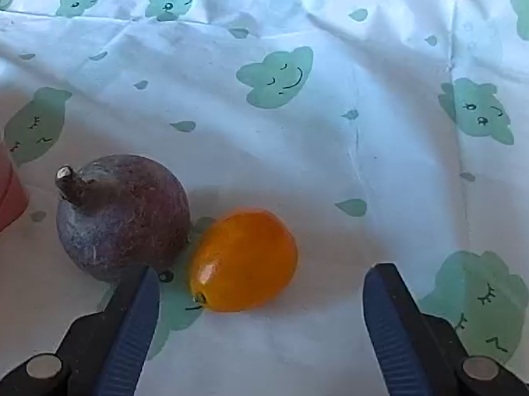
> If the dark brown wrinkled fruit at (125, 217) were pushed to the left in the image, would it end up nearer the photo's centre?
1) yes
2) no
2) no
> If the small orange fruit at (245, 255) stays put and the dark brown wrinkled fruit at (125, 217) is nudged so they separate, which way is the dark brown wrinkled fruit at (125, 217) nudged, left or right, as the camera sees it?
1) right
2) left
2) left
